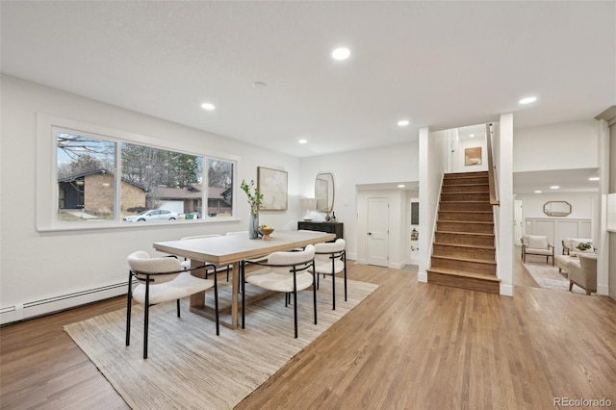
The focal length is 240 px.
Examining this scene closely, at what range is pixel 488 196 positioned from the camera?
506cm

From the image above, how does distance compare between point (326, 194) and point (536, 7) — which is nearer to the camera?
point (536, 7)

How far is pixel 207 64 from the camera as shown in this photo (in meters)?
2.38

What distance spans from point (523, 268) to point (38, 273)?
10324 mm

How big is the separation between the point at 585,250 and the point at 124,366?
892 cm

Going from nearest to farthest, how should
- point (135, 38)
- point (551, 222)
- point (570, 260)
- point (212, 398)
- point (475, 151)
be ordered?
point (212, 398)
point (135, 38)
point (570, 260)
point (475, 151)
point (551, 222)

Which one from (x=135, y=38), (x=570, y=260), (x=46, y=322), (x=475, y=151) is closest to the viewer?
(x=135, y=38)

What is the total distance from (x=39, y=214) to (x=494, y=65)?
504cm

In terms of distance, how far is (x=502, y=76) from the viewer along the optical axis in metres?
2.54

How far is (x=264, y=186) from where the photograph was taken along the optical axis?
5.69 m

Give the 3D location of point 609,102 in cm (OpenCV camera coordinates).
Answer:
(390, -132, 316)

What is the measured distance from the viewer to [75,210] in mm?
3098

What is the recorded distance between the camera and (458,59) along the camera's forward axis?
2.24 m

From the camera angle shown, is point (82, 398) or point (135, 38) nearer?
point (82, 398)

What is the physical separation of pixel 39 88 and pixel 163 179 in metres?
1.67

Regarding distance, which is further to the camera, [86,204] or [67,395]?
[86,204]

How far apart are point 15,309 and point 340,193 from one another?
18.0ft

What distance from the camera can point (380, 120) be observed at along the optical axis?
3.91 metres

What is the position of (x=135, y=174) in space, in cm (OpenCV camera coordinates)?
(-258, -45, 366)

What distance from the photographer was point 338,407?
1.55 meters

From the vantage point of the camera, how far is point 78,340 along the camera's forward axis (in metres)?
2.27

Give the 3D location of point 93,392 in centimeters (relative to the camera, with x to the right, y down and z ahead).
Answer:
(-145, 127, 166)

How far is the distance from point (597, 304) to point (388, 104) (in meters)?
3.82
